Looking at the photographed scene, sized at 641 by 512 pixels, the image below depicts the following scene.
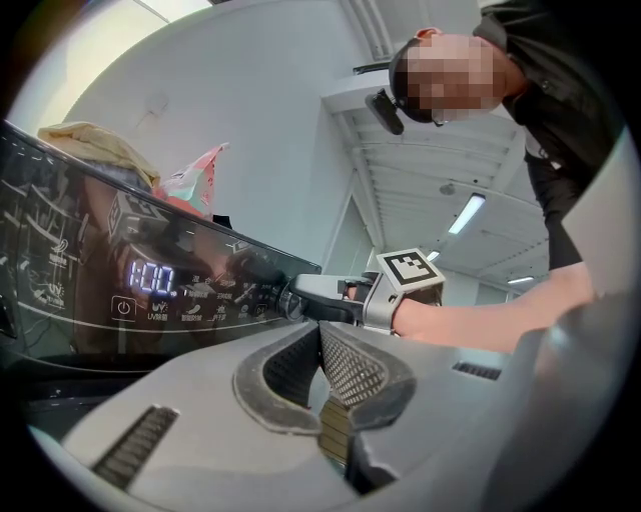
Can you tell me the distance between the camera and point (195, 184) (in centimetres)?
23.5

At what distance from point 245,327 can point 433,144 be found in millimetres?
2241

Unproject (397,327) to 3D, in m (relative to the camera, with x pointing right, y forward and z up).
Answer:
(0.080, 0.133, -0.078)

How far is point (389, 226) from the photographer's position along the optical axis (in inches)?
150.63

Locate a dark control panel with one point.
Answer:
(79, 289)

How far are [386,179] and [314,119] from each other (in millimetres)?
1604

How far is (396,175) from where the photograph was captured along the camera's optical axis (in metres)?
2.05

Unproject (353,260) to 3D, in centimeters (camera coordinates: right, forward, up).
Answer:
(81.7, 343.3, -22.5)

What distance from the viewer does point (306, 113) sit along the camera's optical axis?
102.3cm

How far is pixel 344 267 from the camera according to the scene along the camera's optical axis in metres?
3.05

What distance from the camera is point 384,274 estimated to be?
0.538 feet

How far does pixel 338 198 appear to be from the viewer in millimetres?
1843

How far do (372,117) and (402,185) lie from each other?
1.25 m

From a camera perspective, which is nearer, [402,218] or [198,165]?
[198,165]

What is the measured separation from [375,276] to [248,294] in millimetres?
145

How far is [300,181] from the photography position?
123.1 cm

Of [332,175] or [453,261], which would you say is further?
[453,261]

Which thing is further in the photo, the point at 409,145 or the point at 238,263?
the point at 409,145
